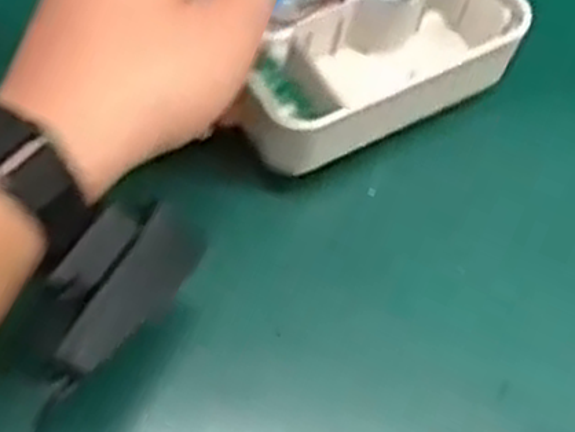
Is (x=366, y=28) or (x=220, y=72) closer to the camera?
(x=220, y=72)

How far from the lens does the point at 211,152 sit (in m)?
0.450

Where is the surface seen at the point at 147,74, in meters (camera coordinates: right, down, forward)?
(-0.049, -0.049, 0.366)

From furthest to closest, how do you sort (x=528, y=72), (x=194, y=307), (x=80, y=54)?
(x=528, y=72) > (x=194, y=307) > (x=80, y=54)

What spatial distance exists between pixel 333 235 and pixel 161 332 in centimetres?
8.8

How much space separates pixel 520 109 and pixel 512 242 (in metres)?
0.064

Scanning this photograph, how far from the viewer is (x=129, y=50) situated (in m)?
0.368

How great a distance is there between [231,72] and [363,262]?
124 mm

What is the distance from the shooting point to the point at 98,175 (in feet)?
1.181

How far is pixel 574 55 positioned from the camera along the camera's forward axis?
51.1 centimetres

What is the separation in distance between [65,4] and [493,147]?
0.696ft

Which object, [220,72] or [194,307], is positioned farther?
[194,307]

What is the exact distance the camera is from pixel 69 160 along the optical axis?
34.8 centimetres

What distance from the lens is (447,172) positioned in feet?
1.594

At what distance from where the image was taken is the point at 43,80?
1.184ft

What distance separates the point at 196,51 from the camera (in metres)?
0.377

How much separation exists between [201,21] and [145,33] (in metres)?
0.023

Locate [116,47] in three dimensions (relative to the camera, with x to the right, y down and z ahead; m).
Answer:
(-0.060, -0.059, 0.367)

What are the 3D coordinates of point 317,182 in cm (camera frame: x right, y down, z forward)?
(1.3, -1.5, 46.9)

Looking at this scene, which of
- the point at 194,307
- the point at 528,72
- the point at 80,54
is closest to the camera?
the point at 80,54

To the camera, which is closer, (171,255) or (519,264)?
(171,255)

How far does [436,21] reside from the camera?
495 millimetres

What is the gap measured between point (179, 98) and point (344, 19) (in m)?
0.115
